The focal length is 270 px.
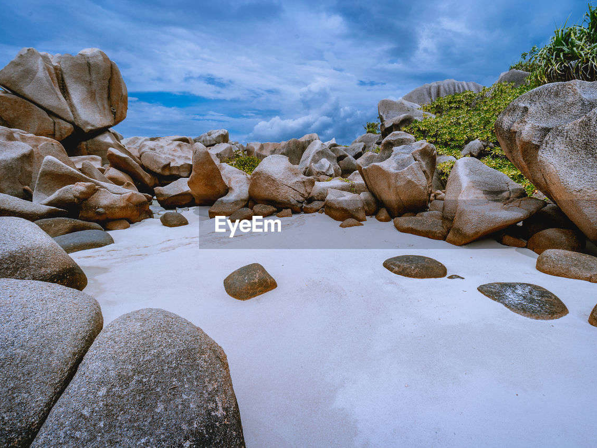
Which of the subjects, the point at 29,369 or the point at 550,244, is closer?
the point at 29,369

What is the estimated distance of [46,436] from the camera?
1129 millimetres

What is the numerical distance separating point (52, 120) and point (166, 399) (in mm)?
15563

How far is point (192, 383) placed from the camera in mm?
1374

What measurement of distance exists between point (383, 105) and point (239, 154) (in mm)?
8963

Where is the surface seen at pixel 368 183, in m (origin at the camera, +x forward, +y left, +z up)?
(6.39, -1.66, 0.95)

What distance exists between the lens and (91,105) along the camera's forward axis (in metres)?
13.0

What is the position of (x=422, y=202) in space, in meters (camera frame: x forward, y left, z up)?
(5.55, -2.53, 0.43)

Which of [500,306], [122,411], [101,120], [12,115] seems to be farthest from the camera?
[101,120]

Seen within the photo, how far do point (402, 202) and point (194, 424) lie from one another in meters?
5.29

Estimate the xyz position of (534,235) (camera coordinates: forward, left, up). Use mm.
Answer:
(3987, -3473, -159)

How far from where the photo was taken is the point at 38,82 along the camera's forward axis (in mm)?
11423

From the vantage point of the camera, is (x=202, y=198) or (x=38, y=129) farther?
(x=38, y=129)

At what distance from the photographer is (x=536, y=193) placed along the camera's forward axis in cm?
528

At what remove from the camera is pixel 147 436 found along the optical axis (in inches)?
46.2

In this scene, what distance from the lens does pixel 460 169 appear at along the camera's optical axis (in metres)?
4.74

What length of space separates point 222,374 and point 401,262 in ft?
8.81

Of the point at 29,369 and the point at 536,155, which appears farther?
the point at 536,155

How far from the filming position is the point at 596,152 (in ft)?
10.2

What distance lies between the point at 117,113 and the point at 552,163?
17138 mm

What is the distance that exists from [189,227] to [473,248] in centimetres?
594

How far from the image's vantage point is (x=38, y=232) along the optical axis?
9.46ft

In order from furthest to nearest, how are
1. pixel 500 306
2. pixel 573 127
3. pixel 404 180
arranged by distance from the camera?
pixel 404 180 → pixel 573 127 → pixel 500 306
